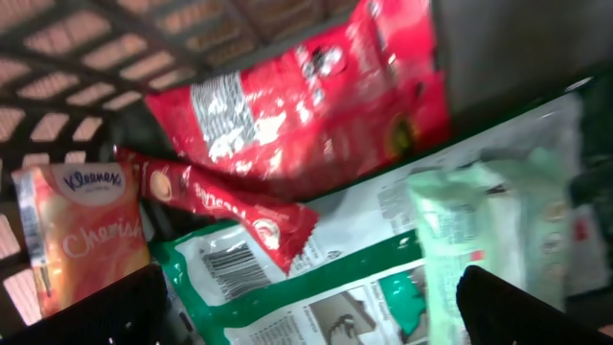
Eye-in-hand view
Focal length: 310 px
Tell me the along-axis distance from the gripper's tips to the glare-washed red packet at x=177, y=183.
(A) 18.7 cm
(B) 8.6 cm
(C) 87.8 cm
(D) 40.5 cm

B

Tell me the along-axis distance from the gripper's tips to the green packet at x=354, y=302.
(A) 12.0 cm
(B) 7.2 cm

B

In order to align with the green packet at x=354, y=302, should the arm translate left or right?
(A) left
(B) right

B

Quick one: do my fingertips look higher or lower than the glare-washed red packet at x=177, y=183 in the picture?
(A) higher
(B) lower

B

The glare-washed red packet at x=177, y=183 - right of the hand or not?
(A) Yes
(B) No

B

